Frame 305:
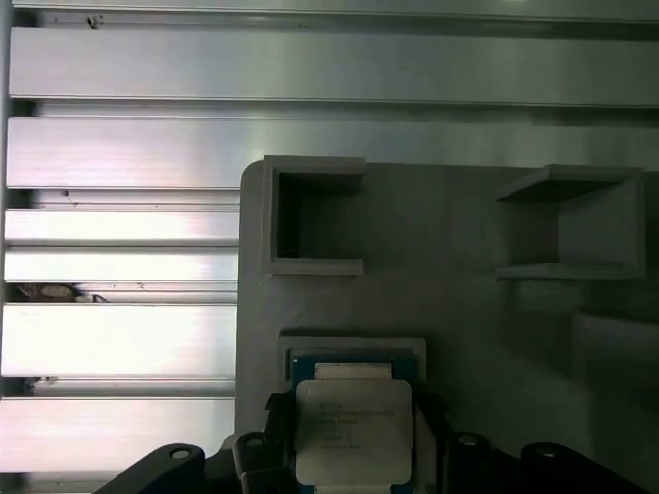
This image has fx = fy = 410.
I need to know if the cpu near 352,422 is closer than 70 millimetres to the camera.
No.
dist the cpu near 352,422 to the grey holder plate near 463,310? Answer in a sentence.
The cpu near 352,422 and the grey holder plate near 463,310 are 65 millimetres apart.
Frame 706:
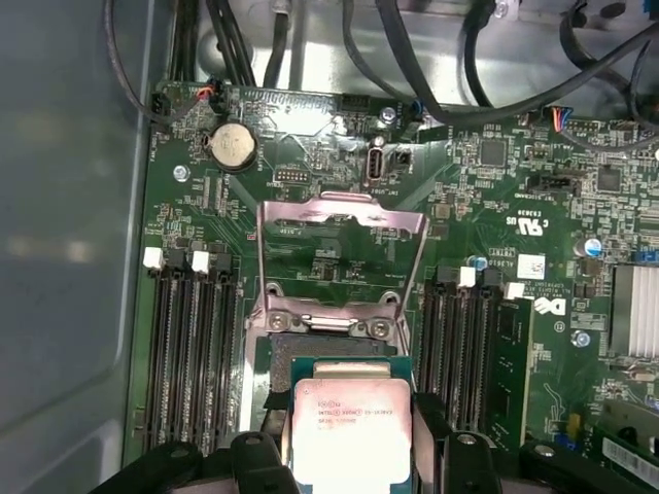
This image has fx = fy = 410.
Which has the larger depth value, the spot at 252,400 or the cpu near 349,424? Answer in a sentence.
Ranking the spot at 252,400 and the cpu near 349,424 by depth, the farther comes out as the spot at 252,400.
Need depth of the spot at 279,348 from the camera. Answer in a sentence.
Looking through the camera, the spot at 279,348 is about 188 millimetres away.
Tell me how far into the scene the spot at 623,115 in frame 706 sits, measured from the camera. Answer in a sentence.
The estimated depth of the spot at 623,115 in frame 706 from the camera is 212 millimetres.
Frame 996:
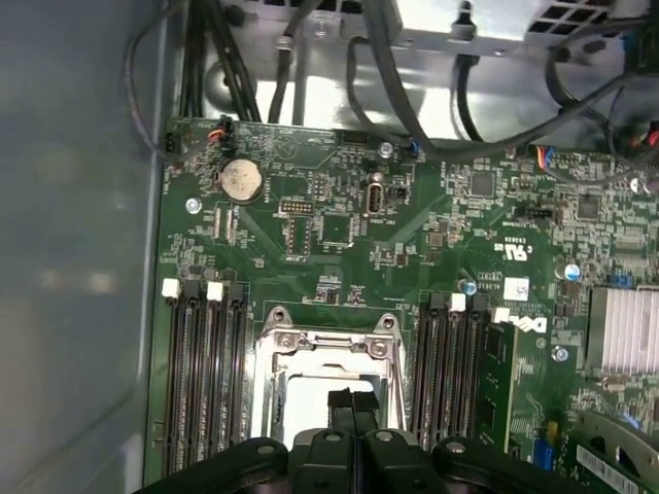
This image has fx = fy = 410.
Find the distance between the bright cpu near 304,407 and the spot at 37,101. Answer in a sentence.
A straight line from the bright cpu near 304,407 to the spot at 37,101 would be 163 millimetres long.
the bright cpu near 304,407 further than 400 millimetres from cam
No.
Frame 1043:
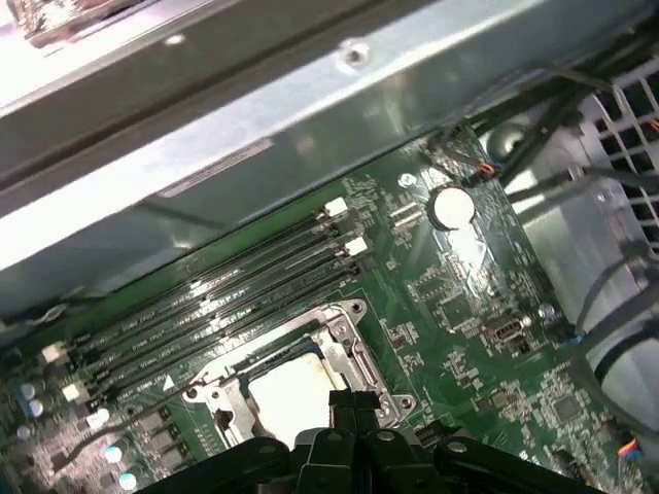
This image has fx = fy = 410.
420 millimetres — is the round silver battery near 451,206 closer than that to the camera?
Yes.
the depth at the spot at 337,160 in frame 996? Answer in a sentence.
As far as I can tell, the spot at 337,160 in frame 996 is 209 millimetres from the camera.
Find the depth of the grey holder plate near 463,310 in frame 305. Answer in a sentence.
The grey holder plate near 463,310 in frame 305 appears at a camera distance of 170 millimetres.
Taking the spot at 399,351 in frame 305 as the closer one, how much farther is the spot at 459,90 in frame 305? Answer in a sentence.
Depth-wise, the spot at 459,90 in frame 305 exceeds the spot at 399,351 in frame 305 by 24 millimetres.
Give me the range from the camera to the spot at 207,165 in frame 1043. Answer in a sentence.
The camera is separated from the spot at 207,165 in frame 1043 by 60 millimetres.
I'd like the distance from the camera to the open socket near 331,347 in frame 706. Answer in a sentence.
As far as I can tell, the open socket near 331,347 in frame 706 is 187 millimetres from the camera.
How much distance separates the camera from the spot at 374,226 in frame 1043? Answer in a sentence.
The image puts the spot at 374,226 in frame 1043 at a depth of 211 millimetres.
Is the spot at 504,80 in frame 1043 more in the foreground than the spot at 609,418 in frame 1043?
Yes.
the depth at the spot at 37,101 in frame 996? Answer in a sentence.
As far as I can tell, the spot at 37,101 in frame 996 is 114 millimetres from the camera.
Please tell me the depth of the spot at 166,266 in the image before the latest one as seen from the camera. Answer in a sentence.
The camera is separated from the spot at 166,266 in the image before the latest one by 205 millimetres.
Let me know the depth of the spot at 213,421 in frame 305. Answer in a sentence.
The distance from the camera to the spot at 213,421 in frame 305 is 171 millimetres.
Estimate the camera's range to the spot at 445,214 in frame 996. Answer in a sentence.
The distance from the camera to the spot at 445,214 in frame 996 comes out to 212 millimetres.
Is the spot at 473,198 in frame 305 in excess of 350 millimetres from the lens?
No.
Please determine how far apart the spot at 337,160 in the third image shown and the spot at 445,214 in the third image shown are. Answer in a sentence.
The Euclidean distance from the spot at 337,160 in the third image shown to the spot at 445,214 in the third image shown measures 63 millimetres.
